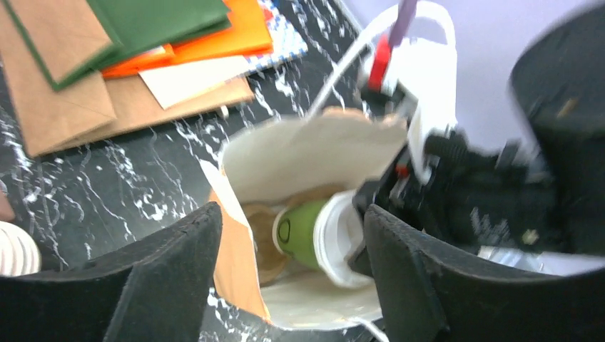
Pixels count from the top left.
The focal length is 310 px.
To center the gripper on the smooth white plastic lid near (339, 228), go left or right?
right

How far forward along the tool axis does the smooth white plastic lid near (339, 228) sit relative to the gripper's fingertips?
5.4 cm

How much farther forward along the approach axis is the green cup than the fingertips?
8.5 cm

